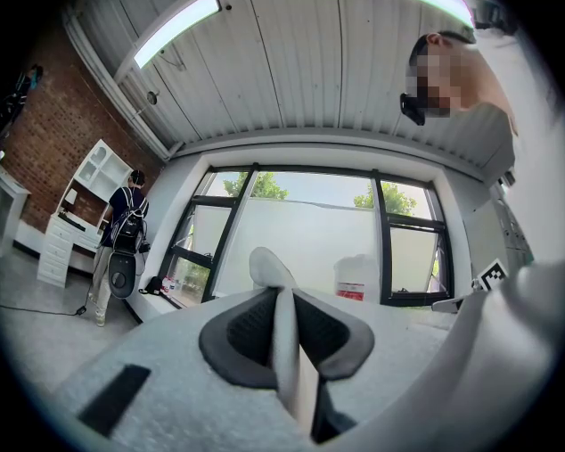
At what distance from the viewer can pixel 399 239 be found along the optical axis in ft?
4.01

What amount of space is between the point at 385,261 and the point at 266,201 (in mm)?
1510

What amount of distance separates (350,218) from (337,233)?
240 mm

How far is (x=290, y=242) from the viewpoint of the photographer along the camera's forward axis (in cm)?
144.6

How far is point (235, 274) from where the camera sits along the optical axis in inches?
55.79

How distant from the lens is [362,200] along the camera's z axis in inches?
58.35

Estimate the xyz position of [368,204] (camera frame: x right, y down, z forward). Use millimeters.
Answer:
(1034, -253, 1444)

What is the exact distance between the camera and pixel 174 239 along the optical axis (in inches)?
66.02

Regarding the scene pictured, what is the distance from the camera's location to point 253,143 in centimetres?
173.9

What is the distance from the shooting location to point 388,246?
1.13 metres

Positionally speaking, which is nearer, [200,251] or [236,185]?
[200,251]

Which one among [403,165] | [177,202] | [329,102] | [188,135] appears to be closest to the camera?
[329,102]

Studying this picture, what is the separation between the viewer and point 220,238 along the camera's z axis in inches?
59.51

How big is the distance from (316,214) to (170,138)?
125.02 inches

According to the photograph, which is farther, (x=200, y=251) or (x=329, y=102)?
(x=200, y=251)

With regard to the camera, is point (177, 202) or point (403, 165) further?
point (177, 202)

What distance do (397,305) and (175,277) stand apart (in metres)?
2.68

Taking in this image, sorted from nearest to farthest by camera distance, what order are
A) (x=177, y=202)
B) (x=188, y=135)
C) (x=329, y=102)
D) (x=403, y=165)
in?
(x=329, y=102)
(x=403, y=165)
(x=177, y=202)
(x=188, y=135)

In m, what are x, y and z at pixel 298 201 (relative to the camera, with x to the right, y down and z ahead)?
(0.205, -0.310, 1.640)

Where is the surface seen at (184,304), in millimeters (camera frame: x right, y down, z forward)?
(-1260, 1025, 1384)

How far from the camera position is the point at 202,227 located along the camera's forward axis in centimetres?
177.2

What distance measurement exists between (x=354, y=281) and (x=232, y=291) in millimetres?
1237

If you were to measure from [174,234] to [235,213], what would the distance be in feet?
3.53
